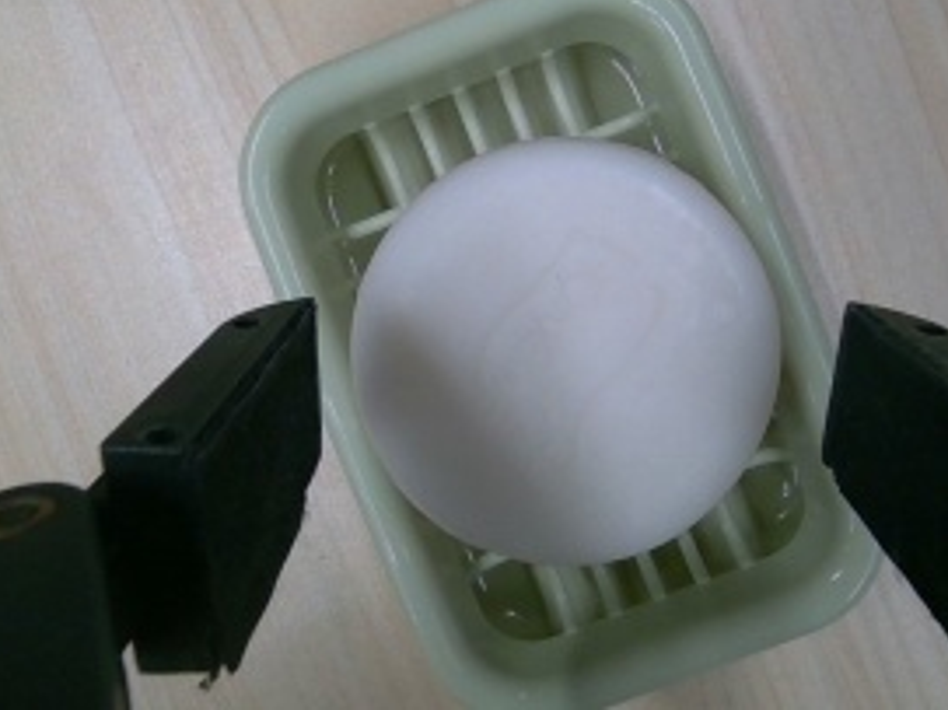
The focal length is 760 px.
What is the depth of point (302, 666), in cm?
16.8
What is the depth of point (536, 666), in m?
0.138
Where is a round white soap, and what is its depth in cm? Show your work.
Location: (564, 348)
Opposite edges: (351, 351), (778, 351)
Span in the image = 778 - 351 = 427 px
Actual span ≈ 6.3 cm
Distance from the camera = focal length * actual span / span in the image = 760 * 6.3 / 427 = 11.2 cm
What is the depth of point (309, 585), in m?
0.167
